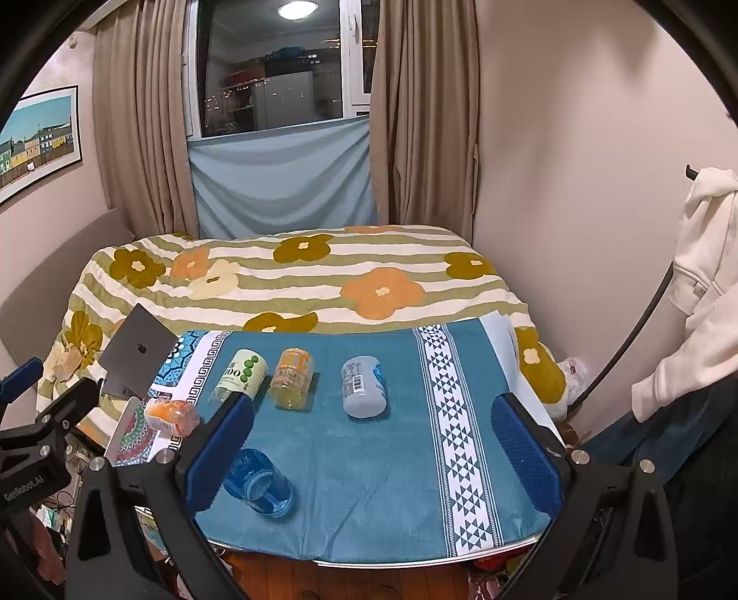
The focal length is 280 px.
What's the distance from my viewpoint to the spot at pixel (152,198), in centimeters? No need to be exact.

Roughly 118 centimeters.

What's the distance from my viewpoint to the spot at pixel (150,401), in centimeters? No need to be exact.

Roughly 34 centimeters.

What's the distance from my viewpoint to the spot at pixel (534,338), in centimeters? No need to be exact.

Roughly 68 centimeters.

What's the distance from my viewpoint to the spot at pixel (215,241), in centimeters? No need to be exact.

Roughly 128 centimeters.

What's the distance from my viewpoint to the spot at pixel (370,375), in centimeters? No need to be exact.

Roughly 39 centimeters.

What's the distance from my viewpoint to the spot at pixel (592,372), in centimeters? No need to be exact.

Roughly 68 centimeters.

